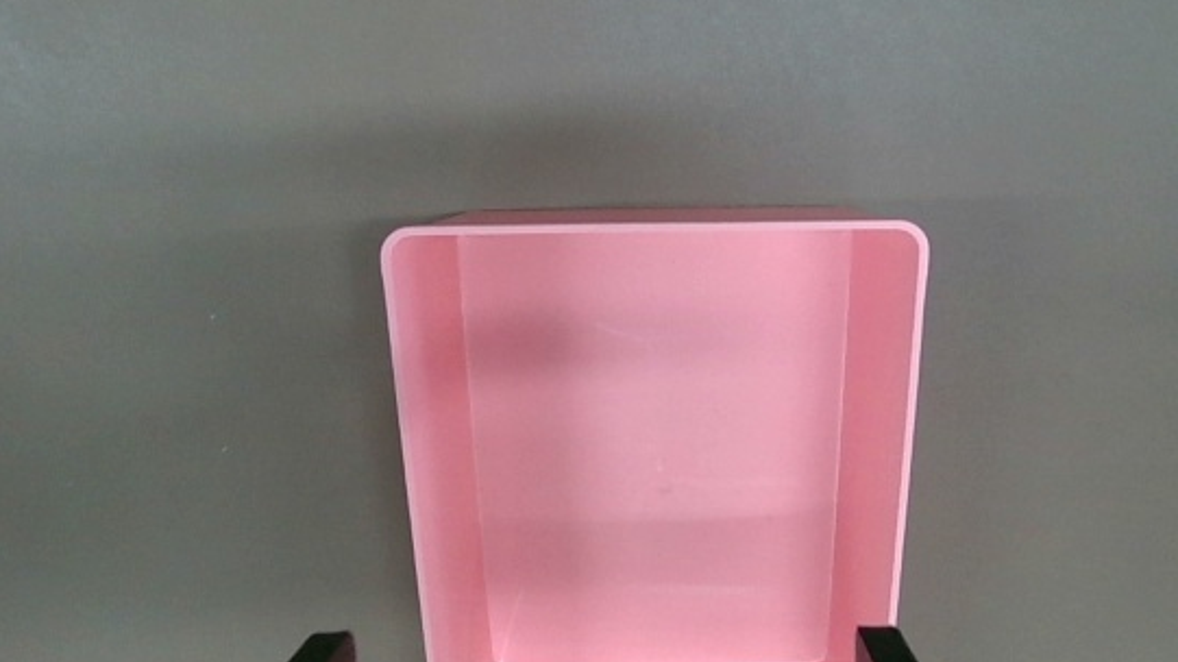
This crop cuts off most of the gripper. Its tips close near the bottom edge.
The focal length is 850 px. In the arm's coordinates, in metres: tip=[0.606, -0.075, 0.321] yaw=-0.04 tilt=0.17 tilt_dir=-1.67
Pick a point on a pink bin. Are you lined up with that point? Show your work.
Pink bin: pixel (654, 403)
Going straight down, the gripper lands at: (642, 280)
Gap right in the picture ≈ 0.006 m
Gap up in the picture ≈ -0.074 m
Picture right, in the arm's axes = (cos(yaw), sin(yaw)) = (cos(-0.04), sin(-0.04)) = (0.999, -0.040)
Picture up, in the arm's axes = (-sin(yaw), cos(yaw)) = (0.040, 0.999)
Move = gap right × picture right + gap up × picture up = 0.006 × (0.999, -0.040) + (-0.074) × (0.040, 0.999) = (0.003, -0.074) m
Target = tip + move = (0.606, -0.075) + (0.003, -0.074) = (0.609, -0.149) m
Length of the move = √(0.003² + (-0.074)²) = 0.074 m
Lined up (within 0.02 m)? 0.074 ≥ 0.02, so no
